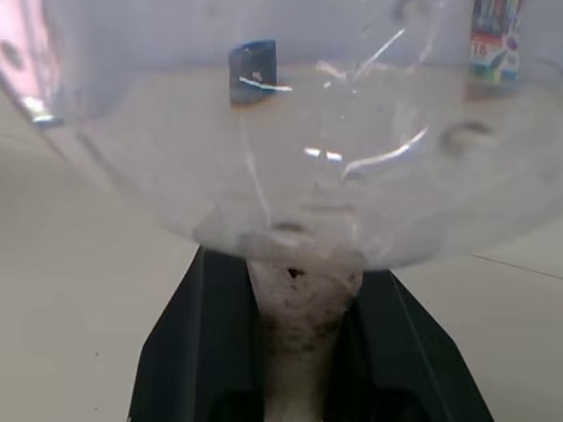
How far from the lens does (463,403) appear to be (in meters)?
0.06

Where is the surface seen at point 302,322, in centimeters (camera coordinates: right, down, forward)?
(0.3, 1.4, 6.8)

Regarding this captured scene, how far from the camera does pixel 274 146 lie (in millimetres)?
70

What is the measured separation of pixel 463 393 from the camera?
65 mm

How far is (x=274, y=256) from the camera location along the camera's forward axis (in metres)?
0.07

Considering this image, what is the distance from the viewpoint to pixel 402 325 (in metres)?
0.07

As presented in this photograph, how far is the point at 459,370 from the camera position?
0.07m

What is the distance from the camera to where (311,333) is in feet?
0.23

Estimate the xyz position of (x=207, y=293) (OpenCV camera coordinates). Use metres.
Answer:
(-0.010, 0.011, 0.068)

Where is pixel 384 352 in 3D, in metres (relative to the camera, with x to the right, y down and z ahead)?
(0.012, 0.017, 0.064)

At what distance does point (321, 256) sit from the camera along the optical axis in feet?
0.21

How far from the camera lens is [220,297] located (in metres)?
0.07
